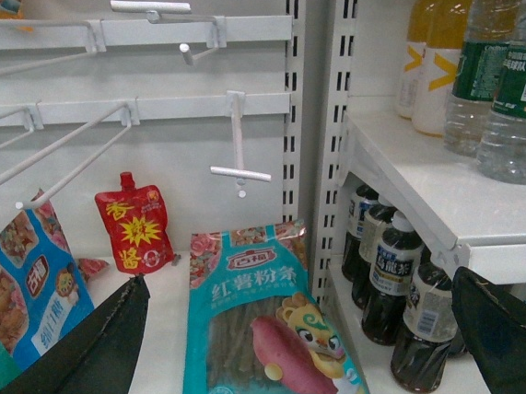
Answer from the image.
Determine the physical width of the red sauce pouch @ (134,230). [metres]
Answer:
The red sauce pouch @ (134,230): about 0.094 metres.
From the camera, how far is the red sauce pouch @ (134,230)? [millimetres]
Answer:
About 579 millimetres.
